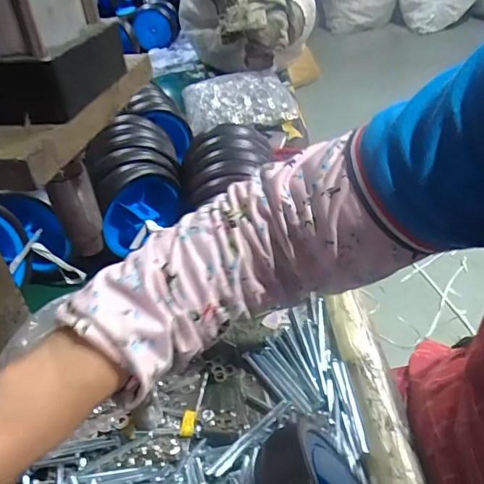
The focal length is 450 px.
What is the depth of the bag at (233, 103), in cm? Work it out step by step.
Edge pixels: (184, 107), (294, 95)
Physical size ≈ 23.8 cm
Size in the image = √((294 − 184)² + (107 − 95)²) = 111 px
Distance from the camera = focal length × physical size / size in the image = 450 × 23.8 / 111 = 96.5 cm
